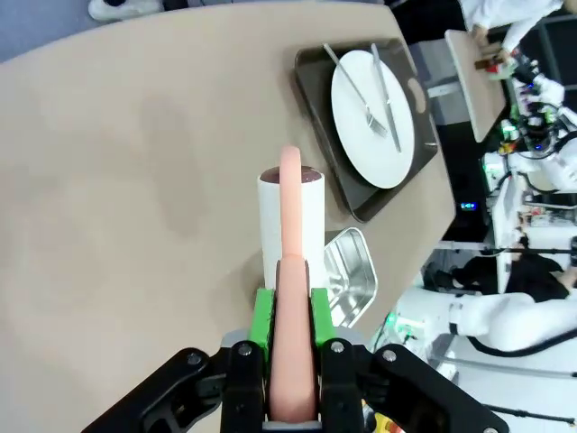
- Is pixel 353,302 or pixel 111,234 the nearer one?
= pixel 111,234
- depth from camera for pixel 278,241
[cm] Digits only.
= 19.3
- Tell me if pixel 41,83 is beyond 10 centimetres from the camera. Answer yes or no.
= yes
